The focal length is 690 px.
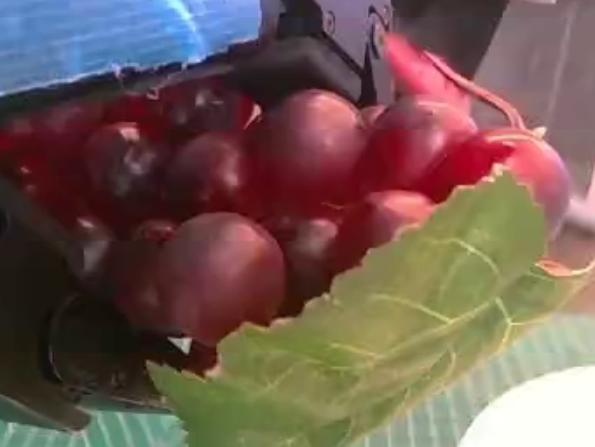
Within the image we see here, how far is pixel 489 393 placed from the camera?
0.34 meters

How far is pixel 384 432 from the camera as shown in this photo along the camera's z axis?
12.39 inches

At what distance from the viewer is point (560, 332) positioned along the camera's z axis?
37.1cm

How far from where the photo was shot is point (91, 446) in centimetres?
30.1
